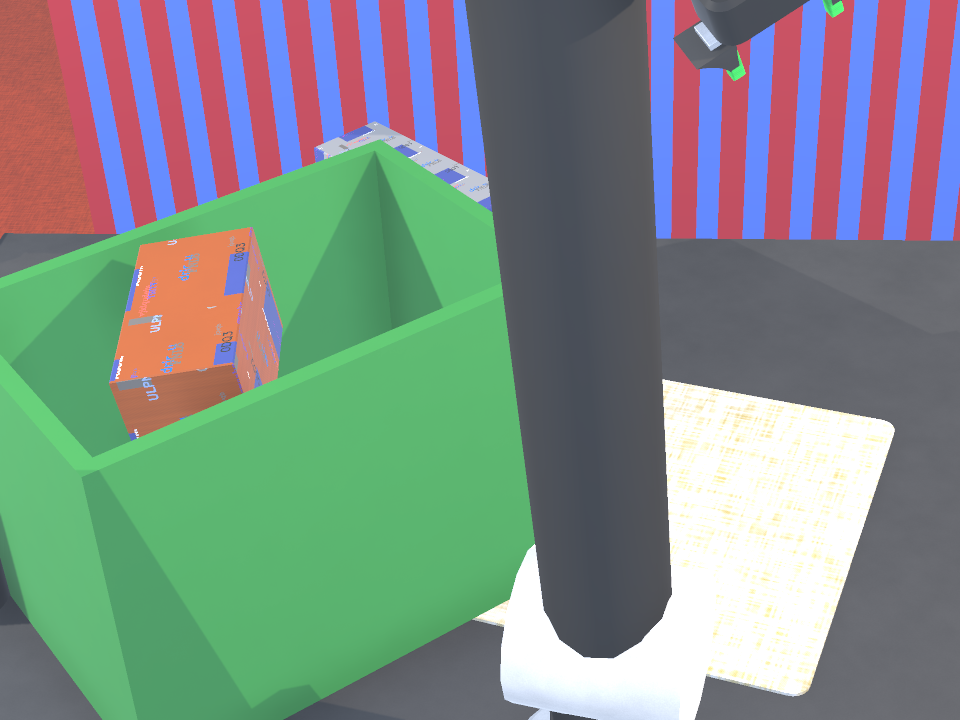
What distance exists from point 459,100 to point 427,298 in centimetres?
55.1

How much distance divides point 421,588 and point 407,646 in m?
0.04

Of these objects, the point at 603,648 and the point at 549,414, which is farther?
the point at 603,648

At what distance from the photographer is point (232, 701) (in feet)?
3.15

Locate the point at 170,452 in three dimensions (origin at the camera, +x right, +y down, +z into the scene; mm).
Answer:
(-153, 46, 856)

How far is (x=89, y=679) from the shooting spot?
98.8 centimetres

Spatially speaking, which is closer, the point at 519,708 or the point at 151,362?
the point at 151,362

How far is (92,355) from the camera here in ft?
3.39

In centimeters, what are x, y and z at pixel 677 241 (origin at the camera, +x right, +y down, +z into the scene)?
(16.1, -9.7, 141.0)

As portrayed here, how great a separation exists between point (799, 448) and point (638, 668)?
15.42 inches

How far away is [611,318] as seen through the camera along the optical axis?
673 millimetres

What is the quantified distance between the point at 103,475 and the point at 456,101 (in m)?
0.85

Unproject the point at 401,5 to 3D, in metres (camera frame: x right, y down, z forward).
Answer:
(-0.071, -0.322, 1.570)

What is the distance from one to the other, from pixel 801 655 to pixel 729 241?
476 mm

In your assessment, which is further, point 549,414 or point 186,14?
point 186,14

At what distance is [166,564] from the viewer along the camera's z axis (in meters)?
0.89

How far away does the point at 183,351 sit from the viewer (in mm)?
909

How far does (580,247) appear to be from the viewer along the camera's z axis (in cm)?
64.4

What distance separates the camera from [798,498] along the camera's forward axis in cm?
113.2

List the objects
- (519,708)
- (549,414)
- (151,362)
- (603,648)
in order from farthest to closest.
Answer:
(519,708) → (151,362) → (603,648) → (549,414)

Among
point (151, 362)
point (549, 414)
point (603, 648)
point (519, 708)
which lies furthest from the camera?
point (519, 708)

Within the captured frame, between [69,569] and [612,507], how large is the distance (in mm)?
332

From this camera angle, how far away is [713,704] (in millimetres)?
989
